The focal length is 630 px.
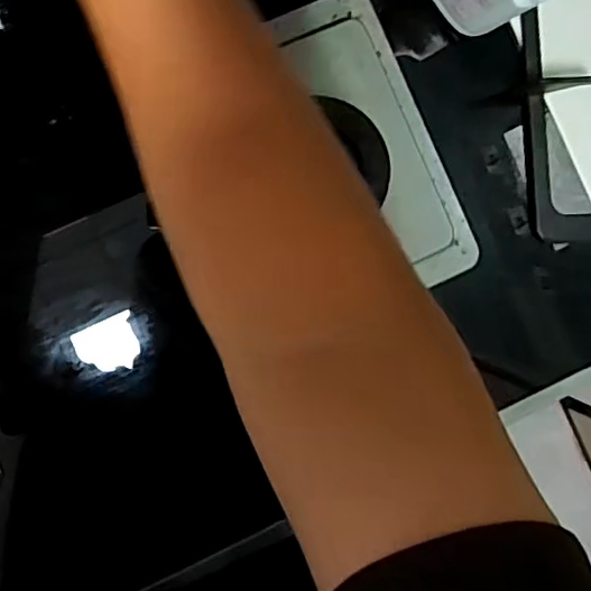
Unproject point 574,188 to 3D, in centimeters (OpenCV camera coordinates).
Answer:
(25.2, -10.7, 62.3)

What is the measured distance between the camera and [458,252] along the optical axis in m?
0.587

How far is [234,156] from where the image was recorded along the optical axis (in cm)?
24.4

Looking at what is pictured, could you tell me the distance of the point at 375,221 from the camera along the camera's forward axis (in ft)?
0.838

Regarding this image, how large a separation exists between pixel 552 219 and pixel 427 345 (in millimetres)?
400

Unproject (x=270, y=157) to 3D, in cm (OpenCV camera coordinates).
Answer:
(-1.1, -5.6, 24.7)

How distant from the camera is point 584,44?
2.189ft

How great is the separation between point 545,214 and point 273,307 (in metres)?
0.423

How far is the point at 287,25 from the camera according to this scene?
531mm

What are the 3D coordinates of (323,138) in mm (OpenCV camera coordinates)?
(10, -65, 251)

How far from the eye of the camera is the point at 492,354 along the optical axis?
4.816 ft

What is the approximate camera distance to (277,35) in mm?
534

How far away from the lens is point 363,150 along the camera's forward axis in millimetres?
514

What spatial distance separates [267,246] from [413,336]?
0.213 feet

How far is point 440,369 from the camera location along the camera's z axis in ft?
0.844

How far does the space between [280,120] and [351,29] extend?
1.103 ft
